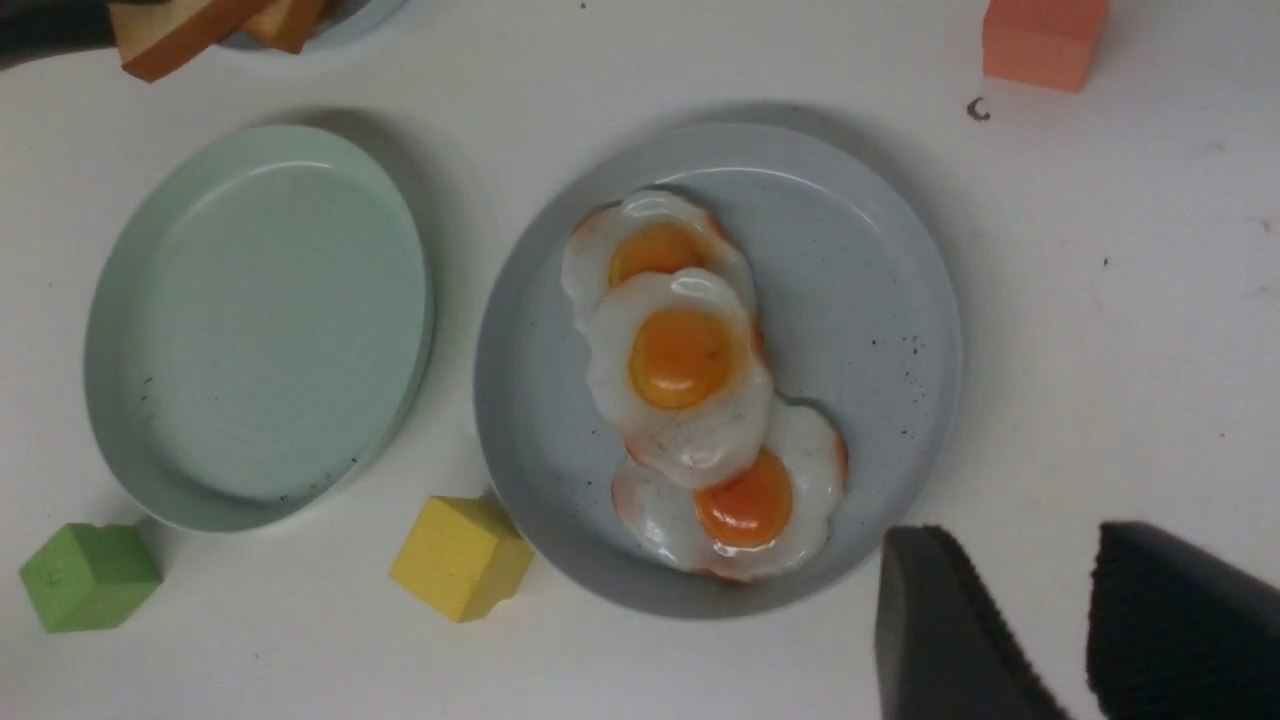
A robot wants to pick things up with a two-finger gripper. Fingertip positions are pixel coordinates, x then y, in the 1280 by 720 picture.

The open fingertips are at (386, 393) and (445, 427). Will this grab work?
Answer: Yes

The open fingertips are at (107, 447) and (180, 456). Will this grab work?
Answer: No

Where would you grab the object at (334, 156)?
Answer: [[90, 454], [171, 384]]

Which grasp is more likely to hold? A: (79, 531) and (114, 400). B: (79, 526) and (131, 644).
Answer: B

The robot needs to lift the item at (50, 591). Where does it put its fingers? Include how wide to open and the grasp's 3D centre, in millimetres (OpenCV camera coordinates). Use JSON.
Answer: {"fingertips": [[94, 646], [126, 509]], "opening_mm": 63, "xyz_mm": [-252, 92, 418]}

